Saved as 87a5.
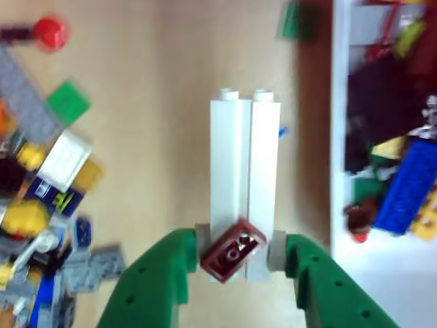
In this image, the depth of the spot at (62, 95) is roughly 17.7 cm.
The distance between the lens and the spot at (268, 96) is 11.0 cm.
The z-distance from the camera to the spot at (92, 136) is 18.7 cm.
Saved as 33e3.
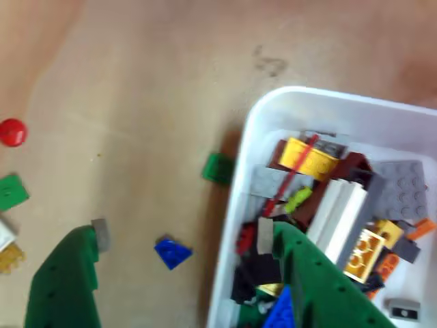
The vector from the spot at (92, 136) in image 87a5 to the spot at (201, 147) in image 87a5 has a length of 7.3 cm.
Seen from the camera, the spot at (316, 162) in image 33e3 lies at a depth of 19.3 cm.
